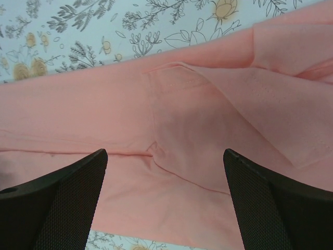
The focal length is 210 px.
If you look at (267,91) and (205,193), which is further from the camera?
(205,193)

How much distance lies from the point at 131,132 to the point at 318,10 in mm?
199

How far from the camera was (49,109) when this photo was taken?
287 millimetres

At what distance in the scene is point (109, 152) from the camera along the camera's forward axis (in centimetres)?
26.1

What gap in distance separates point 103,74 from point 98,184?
5.72 inches

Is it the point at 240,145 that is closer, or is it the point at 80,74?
the point at 240,145

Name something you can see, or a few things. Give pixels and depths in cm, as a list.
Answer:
- folded sleeve [218, 120]: 19.3 cm

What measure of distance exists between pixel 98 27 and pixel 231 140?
0.185 meters

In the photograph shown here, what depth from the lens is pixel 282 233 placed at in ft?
0.239

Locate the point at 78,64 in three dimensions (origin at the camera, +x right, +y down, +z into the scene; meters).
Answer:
(-0.107, -0.076, 0.247)

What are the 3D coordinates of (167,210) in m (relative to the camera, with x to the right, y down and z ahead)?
(0.001, 0.101, 0.246)

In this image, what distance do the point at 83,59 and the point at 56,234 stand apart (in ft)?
0.689

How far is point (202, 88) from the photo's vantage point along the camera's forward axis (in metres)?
0.193

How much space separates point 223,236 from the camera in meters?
0.223

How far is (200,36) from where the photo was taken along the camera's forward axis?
18.3 centimetres

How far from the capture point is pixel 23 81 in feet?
0.964

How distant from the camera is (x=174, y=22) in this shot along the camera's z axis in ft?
0.618

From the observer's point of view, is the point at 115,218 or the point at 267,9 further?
the point at 115,218
